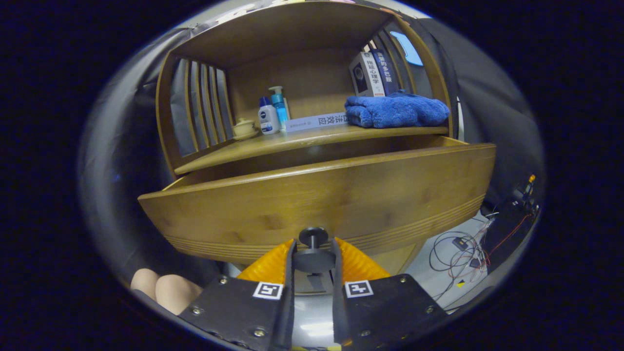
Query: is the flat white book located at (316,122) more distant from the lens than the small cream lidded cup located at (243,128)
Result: Nope.
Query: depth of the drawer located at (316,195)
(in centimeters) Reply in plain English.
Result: The drawer located at (316,195) sits about 13.4 centimetres away.
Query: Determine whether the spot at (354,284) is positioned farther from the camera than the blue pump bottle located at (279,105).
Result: Nope.
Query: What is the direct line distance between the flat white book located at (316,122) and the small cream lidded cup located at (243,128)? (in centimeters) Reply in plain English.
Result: Best guess: 23.8 centimetres.
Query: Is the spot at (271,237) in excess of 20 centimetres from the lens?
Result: Nope.
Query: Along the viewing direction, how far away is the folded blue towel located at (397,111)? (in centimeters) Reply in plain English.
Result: Its depth is about 19.3 centimetres.
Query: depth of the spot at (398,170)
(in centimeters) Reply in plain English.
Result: Approximately 12.6 centimetres.
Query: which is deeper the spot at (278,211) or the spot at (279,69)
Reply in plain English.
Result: the spot at (279,69)
